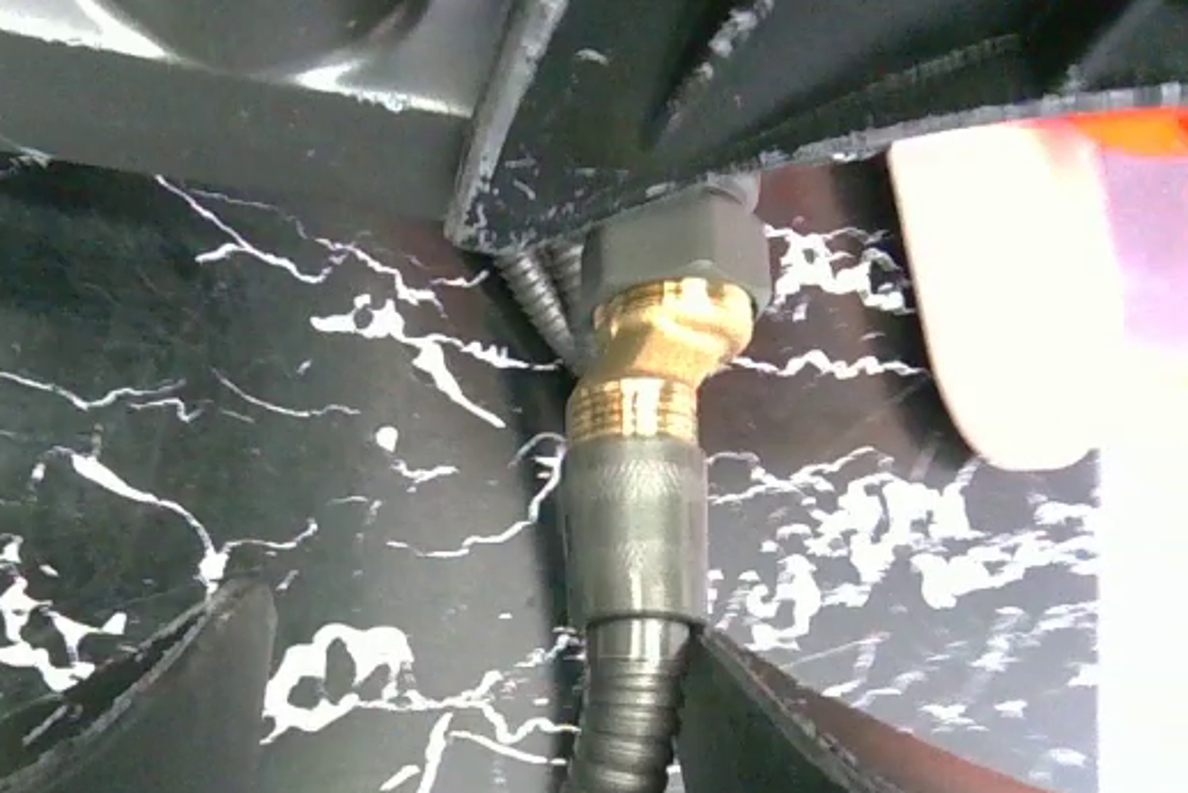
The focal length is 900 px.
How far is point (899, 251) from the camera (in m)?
0.40
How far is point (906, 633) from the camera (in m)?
0.40
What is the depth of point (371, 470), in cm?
23.7
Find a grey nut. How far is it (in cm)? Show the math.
Position in the image: (699, 233)
Edges: (585, 246), (769, 248)
Apparent span = sqrt((769 - 585)**2 + (248 - 246)**2) = 184 px
Real span ~ 2.9 cm
Depth = focal length * real span / apparent span = 900 * 2.9 / 184 = 14.2 cm
